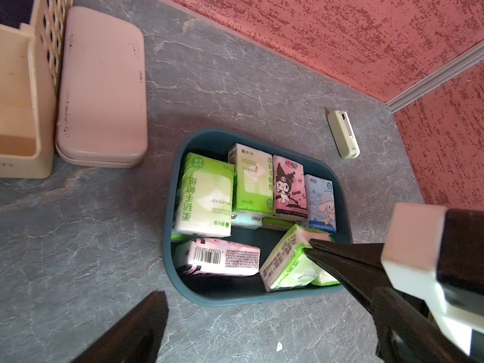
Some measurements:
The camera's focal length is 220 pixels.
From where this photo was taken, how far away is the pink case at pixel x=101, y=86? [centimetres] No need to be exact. ~22 centimetres
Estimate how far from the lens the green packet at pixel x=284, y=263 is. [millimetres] ~207 millimetres
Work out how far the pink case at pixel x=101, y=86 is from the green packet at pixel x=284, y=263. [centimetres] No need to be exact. ~24 centimetres
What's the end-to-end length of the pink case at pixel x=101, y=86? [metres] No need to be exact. ~0.16 metres
